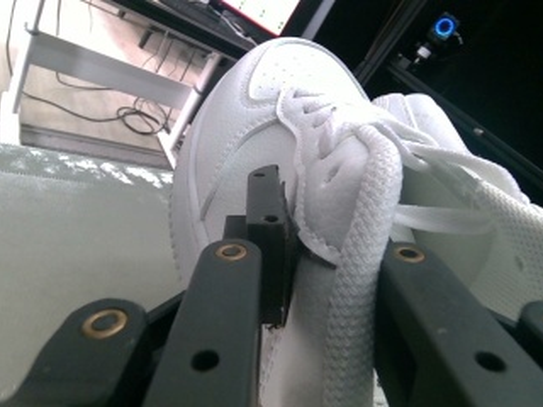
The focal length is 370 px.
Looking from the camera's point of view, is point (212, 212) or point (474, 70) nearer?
point (212, 212)

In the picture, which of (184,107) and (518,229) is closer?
(518,229)

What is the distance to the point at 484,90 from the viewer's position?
3.722 feet

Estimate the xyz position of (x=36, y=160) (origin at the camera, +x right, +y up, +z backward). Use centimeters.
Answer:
(-17.2, 3.2, -27.0)

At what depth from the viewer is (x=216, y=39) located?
107.7cm

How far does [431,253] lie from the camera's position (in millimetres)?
77

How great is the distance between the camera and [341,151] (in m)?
0.097

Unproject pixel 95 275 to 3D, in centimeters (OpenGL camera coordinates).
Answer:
(-11.0, -4.5, -23.0)

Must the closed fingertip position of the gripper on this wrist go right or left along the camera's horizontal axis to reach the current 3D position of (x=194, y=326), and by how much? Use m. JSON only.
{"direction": "left", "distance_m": 0.018}

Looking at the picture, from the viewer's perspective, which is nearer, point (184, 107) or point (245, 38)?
point (245, 38)

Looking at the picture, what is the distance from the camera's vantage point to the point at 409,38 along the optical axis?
1.253 meters

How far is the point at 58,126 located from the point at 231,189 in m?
1.832

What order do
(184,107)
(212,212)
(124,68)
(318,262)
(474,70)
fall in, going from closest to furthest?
(318,262)
(212,212)
(474,70)
(124,68)
(184,107)

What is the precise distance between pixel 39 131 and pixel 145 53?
4.681 feet

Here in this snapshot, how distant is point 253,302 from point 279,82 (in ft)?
0.406

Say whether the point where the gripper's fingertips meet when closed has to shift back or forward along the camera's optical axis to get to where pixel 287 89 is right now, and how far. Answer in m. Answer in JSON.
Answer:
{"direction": "forward", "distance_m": 0.045}

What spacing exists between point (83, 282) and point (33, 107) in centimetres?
181.0

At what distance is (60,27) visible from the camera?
1.708 m

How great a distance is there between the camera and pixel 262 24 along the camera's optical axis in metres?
1.541

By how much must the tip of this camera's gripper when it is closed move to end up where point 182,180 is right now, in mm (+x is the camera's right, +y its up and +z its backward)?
(-46, 6, -62)

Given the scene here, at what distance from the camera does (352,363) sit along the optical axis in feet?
0.245

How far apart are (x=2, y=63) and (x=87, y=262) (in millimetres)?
2066

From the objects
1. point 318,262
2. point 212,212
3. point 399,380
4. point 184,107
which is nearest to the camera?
point 399,380

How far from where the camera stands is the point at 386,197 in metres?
0.082

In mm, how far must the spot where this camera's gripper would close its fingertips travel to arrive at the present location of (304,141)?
18

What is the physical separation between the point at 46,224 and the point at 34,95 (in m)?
1.865

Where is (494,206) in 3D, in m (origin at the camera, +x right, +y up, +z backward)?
(0.058, -0.001, -0.095)
